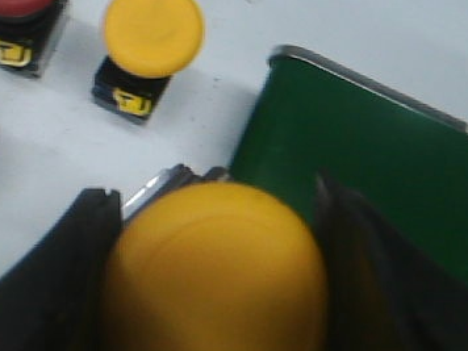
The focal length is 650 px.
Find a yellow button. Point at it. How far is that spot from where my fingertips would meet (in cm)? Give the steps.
Where the fingertips would meet: pixel (211, 270), depth ~ 11.6 cm
Yellow button: pixel (153, 26), depth ~ 23.9 cm
Forward = object depth - fingertip depth = 23.9 - 11.6 = 12.3 cm
Right of the fingertips ~ -2.2 cm
Down from the fingertips ~ -5.5 cm
Total distance = sqrt(forward**2 + right**2 + down**2) = sqrt(12.3**2 + (-2.2)**2 + (-5.5)**2) = 13.7 cm
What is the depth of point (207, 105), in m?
0.311
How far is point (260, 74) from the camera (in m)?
0.321
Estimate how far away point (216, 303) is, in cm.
9.5
